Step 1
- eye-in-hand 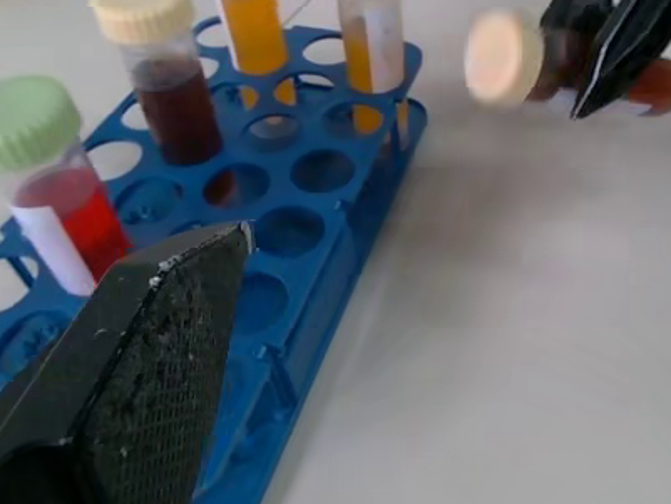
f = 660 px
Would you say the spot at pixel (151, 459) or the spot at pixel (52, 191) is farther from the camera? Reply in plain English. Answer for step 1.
Between the spot at pixel (151, 459) and the spot at pixel (52, 191), the more distant from the lens is the spot at pixel (52, 191).
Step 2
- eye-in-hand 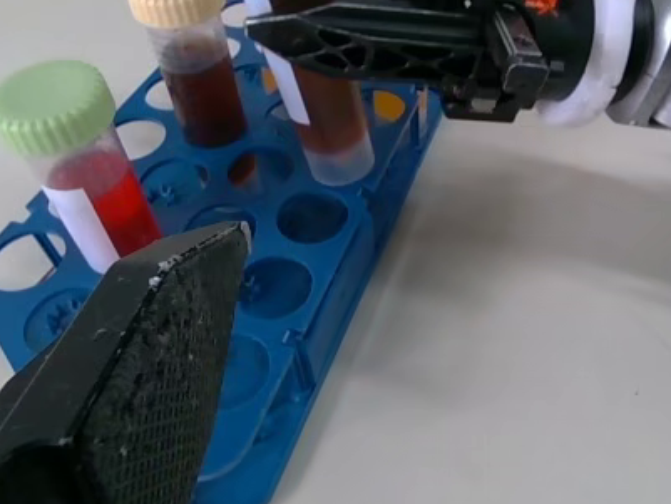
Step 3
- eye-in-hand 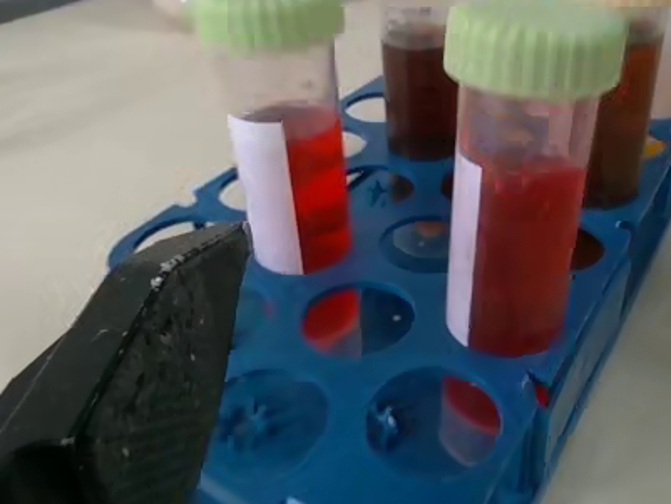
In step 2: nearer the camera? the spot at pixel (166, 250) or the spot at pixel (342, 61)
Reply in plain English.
Of the spot at pixel (166, 250) and the spot at pixel (342, 61), the shallower in depth is the spot at pixel (166, 250).
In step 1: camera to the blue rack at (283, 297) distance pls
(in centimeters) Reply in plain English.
The camera sees the blue rack at (283, 297) at a depth of 24.9 cm.
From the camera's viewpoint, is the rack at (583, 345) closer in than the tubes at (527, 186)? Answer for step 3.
No
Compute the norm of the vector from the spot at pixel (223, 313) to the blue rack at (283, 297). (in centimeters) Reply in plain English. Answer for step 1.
Measured in 3D, the distance from the spot at pixel (223, 313) to the blue rack at (283, 297) is 15.7 cm.
